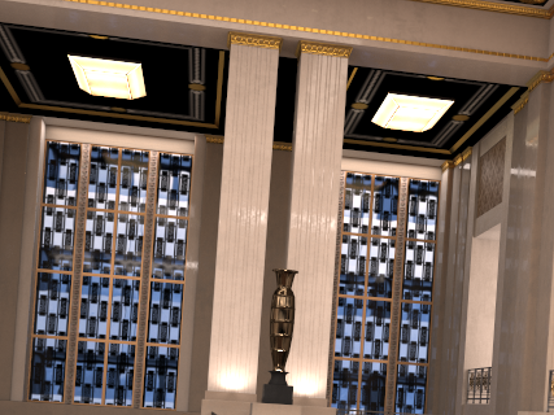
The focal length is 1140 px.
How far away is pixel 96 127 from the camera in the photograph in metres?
24.5

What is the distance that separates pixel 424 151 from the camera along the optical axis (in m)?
24.2

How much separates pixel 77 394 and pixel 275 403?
9.30m

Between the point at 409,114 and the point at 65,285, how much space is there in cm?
809

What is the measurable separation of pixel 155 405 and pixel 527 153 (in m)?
9.93

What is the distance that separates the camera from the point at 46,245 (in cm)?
2423

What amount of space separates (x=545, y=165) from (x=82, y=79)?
835cm

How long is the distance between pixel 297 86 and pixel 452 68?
2432 millimetres

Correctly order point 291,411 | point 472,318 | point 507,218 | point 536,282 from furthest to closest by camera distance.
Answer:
point 472,318 → point 507,218 → point 536,282 → point 291,411

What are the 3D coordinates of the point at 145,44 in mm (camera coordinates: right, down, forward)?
(-2026, -2511, 19152)

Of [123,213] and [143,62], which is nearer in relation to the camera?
[143,62]

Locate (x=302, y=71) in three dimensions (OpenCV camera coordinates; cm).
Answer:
(41, -197, 1757)

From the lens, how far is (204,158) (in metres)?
24.2

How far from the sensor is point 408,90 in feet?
66.1

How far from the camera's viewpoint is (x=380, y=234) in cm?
2475

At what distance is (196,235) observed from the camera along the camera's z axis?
23891 mm

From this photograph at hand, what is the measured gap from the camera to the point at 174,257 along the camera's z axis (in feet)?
80.0

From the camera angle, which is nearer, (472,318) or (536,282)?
(536,282)

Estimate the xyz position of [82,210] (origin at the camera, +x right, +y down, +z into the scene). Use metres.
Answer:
(-3.95, 0.12, 24.37)

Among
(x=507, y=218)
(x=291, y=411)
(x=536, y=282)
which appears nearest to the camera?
(x=291, y=411)

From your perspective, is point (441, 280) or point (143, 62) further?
point (441, 280)

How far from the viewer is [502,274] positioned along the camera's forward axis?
19.6 meters

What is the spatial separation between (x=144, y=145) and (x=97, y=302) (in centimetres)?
339
